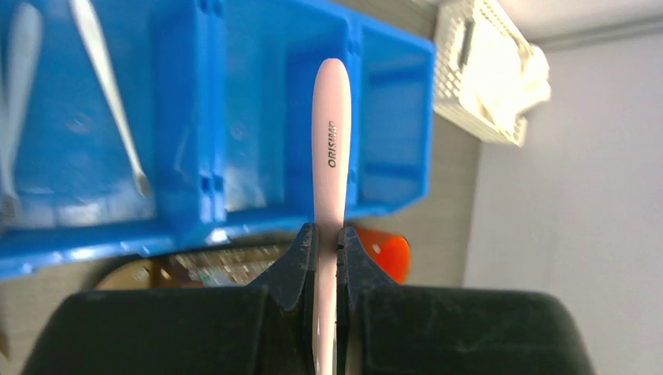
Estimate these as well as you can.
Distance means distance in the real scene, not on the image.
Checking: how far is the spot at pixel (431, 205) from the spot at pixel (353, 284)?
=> 635 millimetres
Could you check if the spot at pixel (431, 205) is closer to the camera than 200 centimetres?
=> yes
